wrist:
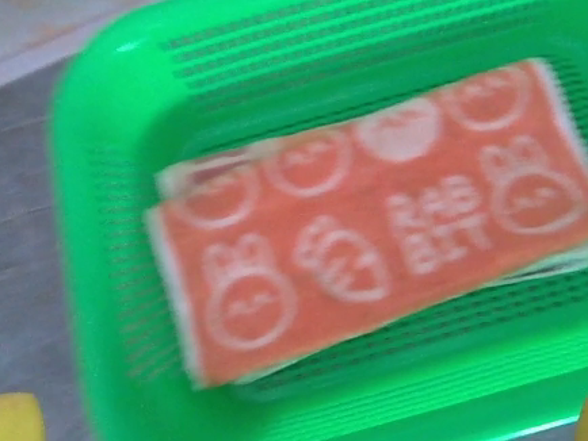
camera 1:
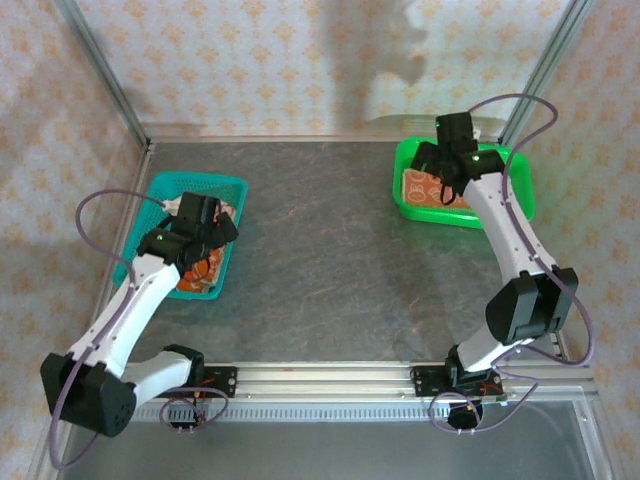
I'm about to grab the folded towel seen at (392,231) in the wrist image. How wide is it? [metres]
0.119 meters
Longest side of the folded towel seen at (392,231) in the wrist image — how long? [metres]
0.258 meters
